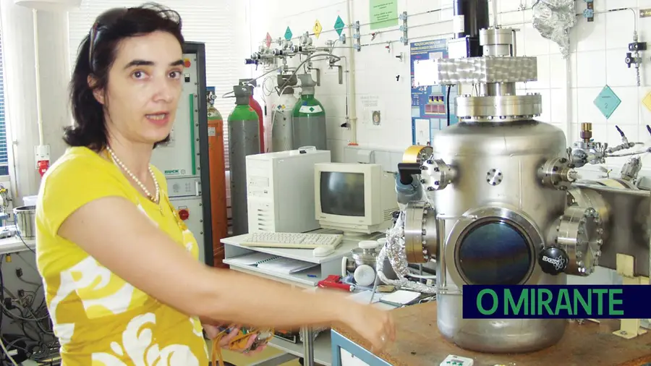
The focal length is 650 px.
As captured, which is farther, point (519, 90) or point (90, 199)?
point (519, 90)

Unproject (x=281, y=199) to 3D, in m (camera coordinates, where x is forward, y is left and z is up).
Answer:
(3.38, 0.23, -0.09)

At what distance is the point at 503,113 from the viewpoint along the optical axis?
1292 mm

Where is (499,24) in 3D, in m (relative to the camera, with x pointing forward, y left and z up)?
(2.90, -0.78, 0.71)

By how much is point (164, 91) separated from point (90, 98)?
152mm

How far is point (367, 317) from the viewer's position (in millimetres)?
992

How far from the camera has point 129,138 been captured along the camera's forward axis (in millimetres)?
1147

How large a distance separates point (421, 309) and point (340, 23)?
2.82 meters

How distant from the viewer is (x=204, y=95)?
3783mm

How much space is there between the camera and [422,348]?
1362 mm

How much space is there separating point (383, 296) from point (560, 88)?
1.34 metres

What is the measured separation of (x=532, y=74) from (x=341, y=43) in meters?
2.86

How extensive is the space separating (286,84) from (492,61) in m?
3.17

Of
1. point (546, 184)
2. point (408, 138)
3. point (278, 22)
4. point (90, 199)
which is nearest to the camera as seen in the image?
point (90, 199)

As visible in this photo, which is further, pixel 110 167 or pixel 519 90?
pixel 519 90

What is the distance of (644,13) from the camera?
2.38 metres

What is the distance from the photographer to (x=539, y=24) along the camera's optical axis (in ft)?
8.39

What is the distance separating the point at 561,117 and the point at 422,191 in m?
0.88

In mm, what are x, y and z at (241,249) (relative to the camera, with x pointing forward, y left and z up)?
(3377, 437, -347)

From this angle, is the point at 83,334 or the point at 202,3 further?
the point at 202,3

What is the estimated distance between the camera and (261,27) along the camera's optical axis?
4977 mm

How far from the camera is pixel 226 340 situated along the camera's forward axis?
4.57 ft

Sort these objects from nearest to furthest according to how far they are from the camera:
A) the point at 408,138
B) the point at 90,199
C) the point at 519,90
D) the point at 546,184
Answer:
the point at 90,199 → the point at 546,184 → the point at 519,90 → the point at 408,138
